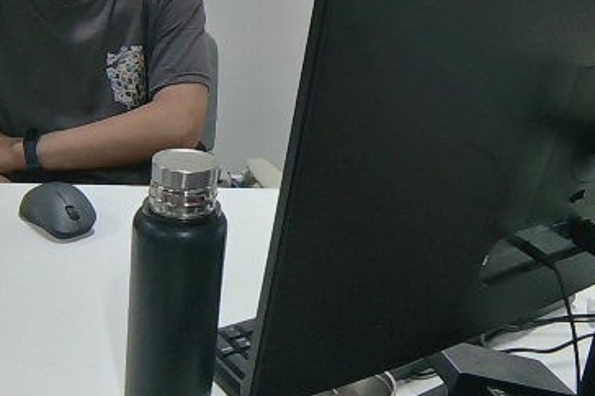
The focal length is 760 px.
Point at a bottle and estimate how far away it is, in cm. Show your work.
Location: (178, 225)
Opposite edges: (130, 287), (219, 293)
Apparent span = √((219 − 130)² + (293 − 287)²) = 89 px
Actual span ≈ 6.7 cm
Depth = focal length × actual span ÷ apparent span = 760 × 6.7 ÷ 89 = 57.2 cm
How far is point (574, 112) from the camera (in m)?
0.524
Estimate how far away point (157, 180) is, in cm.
55.4
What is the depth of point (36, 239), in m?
0.859
